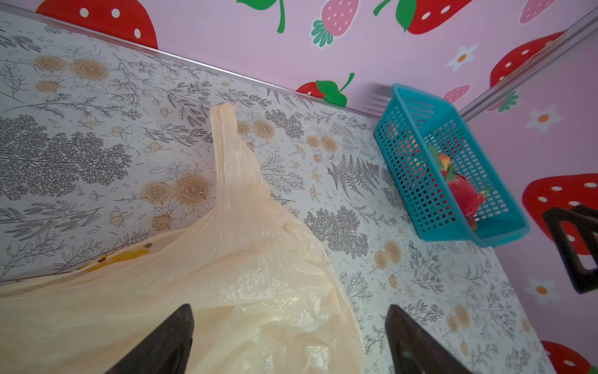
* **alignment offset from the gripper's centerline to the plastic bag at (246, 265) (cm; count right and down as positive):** (-4.7, 8.0)
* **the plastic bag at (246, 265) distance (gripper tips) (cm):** 14.7
